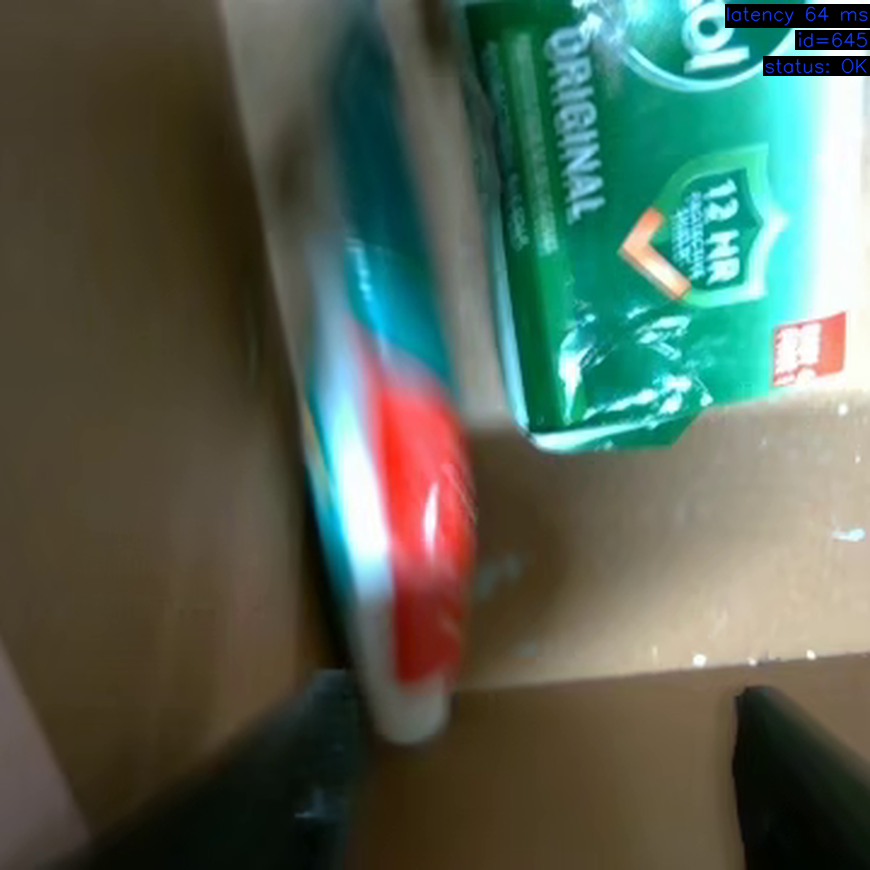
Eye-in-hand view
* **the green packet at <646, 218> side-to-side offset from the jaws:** 1.6cm to the right
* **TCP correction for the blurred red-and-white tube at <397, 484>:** 2.2cm to the left; 0.8cm up
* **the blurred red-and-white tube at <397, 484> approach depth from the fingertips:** 4.2cm
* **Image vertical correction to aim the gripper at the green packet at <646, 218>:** up
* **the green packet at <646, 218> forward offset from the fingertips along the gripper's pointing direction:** 4.0cm
